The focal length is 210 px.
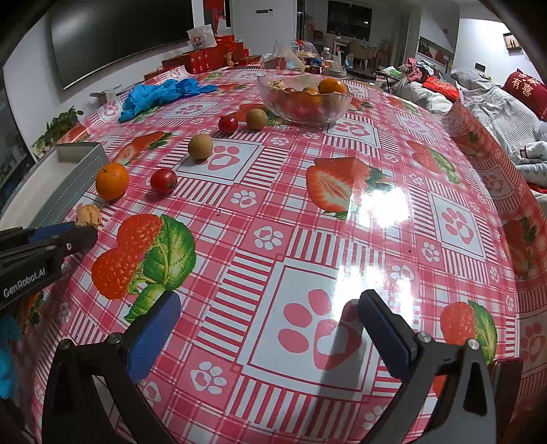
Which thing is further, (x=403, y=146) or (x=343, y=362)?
(x=403, y=146)

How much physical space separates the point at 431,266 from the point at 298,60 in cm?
70.6

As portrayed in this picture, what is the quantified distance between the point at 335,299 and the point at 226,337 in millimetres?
64

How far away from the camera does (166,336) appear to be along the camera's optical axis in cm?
8.6

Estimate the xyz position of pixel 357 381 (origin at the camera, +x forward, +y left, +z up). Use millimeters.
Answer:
(83, -47, -78)

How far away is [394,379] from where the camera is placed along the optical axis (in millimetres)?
81

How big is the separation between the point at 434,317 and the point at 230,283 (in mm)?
137

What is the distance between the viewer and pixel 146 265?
0.411 feet

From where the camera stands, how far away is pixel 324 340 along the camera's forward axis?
0.323 feet

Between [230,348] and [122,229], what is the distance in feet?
0.418

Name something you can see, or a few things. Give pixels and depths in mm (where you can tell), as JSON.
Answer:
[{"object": "tomato", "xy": [228, 124], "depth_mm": 210}, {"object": "kiwi", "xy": [256, 118], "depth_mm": 212}, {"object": "glass bowl", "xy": [304, 99]}]

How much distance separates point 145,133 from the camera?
24.7 cm

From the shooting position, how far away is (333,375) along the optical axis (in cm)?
8.6

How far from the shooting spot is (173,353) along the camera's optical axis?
94 millimetres

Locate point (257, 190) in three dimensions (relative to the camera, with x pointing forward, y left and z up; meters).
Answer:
(0.165, 0.008, 0.034)

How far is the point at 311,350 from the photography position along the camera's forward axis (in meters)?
0.096

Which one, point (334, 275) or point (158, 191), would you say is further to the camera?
point (158, 191)
